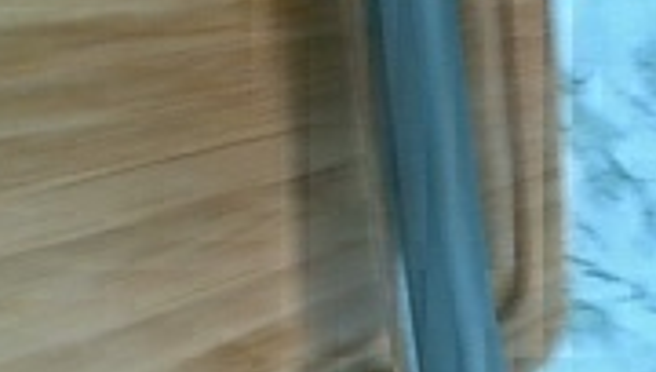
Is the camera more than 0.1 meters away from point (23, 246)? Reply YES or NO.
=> YES.
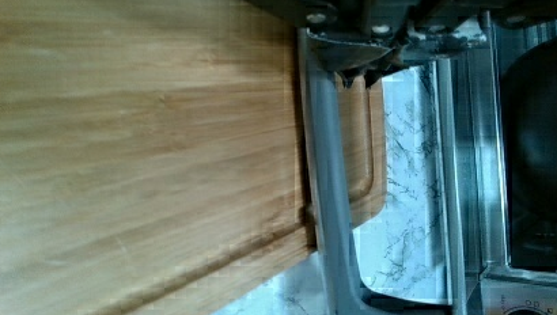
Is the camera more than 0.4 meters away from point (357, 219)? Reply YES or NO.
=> NO.
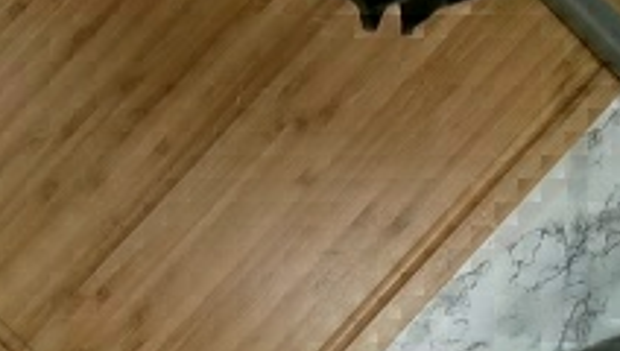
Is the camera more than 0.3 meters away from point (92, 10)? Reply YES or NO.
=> YES.
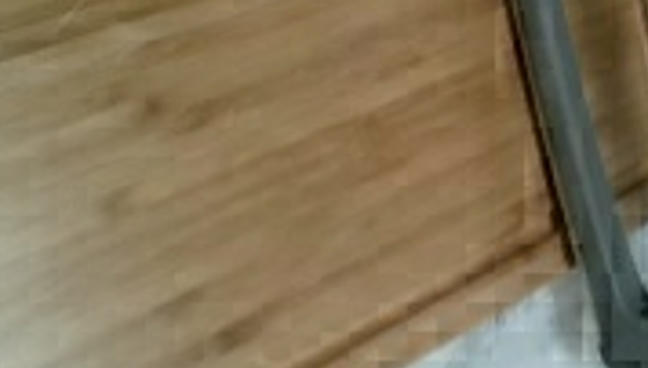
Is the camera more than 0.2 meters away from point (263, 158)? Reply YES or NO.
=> YES.
